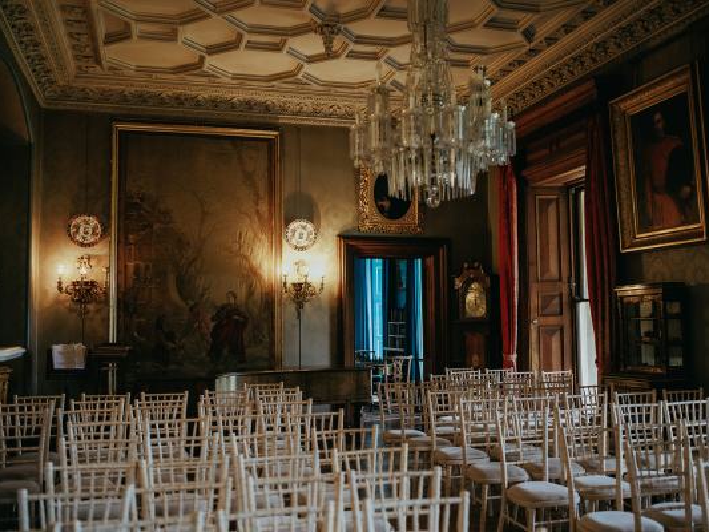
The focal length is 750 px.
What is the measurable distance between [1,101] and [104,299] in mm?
2886

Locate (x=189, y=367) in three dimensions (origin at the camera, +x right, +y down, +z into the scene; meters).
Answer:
(-2.28, 1.41, 10.44)

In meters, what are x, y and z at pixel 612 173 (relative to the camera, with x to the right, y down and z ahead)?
(2.86, -1.02, 8.26)

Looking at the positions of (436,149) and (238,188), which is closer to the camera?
(436,149)

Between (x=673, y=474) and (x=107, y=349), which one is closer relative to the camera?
(x=673, y=474)

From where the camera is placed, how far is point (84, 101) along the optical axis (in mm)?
10390

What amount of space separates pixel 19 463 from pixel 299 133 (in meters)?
6.73

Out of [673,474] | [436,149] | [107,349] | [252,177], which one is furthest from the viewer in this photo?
[252,177]

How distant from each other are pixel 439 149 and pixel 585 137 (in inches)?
134

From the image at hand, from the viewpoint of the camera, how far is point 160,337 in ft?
34.1

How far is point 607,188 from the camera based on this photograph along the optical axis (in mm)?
8265

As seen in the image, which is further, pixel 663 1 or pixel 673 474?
pixel 663 1

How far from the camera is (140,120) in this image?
10.6 meters

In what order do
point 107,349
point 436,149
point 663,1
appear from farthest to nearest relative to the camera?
point 107,349
point 663,1
point 436,149

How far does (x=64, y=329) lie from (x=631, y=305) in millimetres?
7180

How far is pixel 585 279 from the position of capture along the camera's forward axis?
10273 millimetres

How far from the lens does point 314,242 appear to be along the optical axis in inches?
436

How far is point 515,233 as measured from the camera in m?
10.4

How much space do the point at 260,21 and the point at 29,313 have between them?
4.56m

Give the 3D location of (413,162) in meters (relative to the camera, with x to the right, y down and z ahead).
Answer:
(0.47, -0.83, 6.03)

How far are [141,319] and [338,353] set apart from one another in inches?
111

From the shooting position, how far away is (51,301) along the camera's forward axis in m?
10.2

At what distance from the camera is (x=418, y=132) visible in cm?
584
